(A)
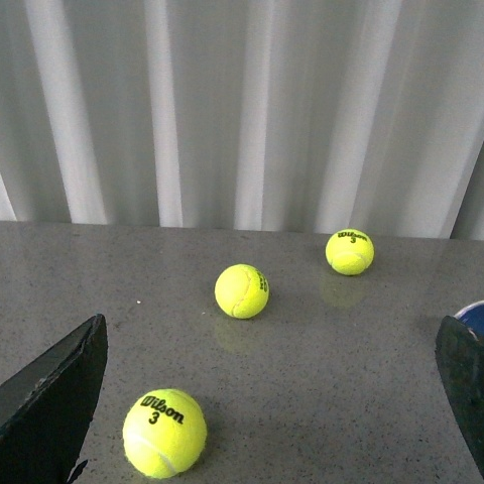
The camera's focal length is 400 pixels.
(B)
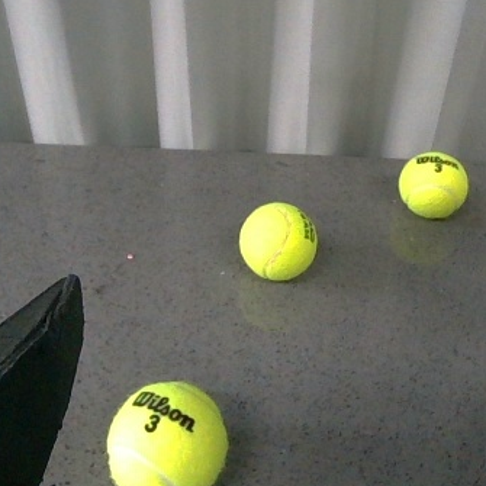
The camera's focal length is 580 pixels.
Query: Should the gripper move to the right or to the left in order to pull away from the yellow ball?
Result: right
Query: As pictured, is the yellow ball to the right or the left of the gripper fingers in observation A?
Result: left
